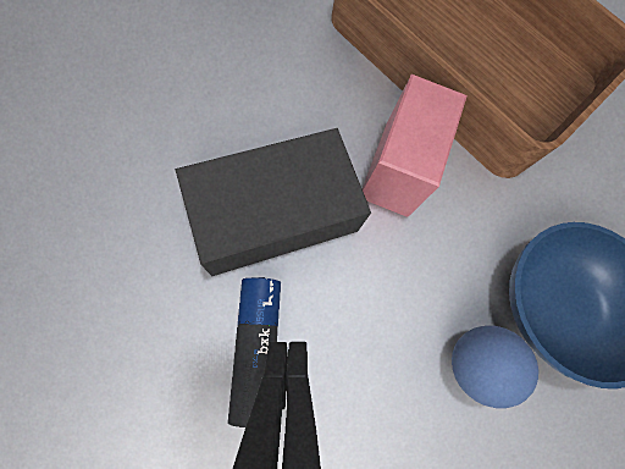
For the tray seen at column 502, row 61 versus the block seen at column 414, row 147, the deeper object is the tray.
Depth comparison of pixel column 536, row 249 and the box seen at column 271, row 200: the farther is pixel column 536, row 249.
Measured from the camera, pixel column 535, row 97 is 26.5cm away.
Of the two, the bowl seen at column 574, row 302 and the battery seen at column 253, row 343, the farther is the bowl.
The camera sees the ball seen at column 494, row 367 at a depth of 17.6cm.
